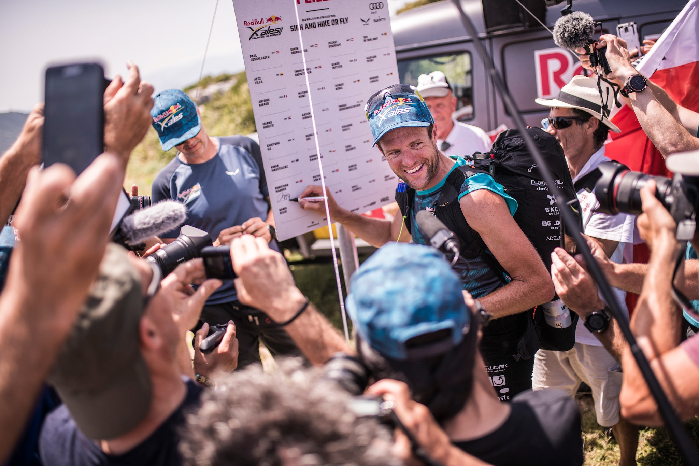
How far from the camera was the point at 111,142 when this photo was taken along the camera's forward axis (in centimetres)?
144

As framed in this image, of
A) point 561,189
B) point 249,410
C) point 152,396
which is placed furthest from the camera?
point 561,189

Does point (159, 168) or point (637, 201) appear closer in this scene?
point (637, 201)

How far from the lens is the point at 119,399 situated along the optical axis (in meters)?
1.08

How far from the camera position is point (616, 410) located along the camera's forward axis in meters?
2.82

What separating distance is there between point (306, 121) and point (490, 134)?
2571mm

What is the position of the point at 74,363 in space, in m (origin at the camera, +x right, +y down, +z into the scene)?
(-0.62, 0.29, 1.02)

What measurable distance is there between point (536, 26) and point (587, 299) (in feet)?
11.8

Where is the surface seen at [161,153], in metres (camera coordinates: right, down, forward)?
(-5.30, -2.26, 12.83)

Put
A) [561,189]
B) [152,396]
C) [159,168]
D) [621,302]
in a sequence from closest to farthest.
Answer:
[152,396], [561,189], [621,302], [159,168]

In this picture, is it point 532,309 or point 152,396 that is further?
point 532,309

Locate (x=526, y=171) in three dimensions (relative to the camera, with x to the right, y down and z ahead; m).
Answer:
(0.92, -0.32, 2.36)

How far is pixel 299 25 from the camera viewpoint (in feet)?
8.74

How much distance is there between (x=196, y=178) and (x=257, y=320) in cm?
113

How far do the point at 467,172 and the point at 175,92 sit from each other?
2195mm

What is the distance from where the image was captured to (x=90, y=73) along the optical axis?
1352 millimetres

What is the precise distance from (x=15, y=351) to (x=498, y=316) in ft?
6.15

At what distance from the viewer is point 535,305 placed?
219cm

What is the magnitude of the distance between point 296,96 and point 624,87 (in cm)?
192

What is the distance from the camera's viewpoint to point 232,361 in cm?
205

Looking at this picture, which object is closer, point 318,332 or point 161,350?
point 161,350

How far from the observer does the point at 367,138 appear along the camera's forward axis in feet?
10.1

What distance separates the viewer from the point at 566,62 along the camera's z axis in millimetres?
4465
